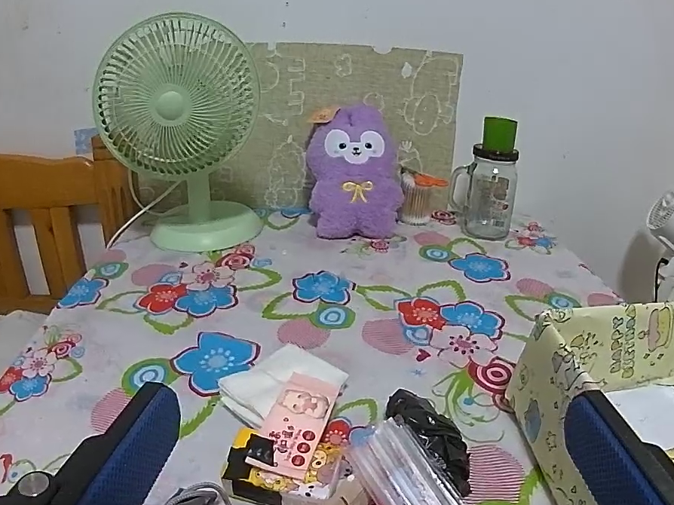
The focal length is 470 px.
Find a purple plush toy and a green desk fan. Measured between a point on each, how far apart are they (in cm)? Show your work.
Purple plush toy: pixel (350, 154), depth: about 67.8 cm
Green desk fan: pixel (178, 86), depth: about 48.6 cm
Gap in the image plane: about 20.0 cm
Depth gap = 67.8 - 48.6 = 19.2 cm
Distance = sqrt(gap in the image plane^2 + depth gap^2) = sqrt(20.0^2 + 19.2^2) = 27.7 cm
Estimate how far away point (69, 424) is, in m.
0.303
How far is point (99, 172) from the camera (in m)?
0.684
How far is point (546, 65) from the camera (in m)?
0.746
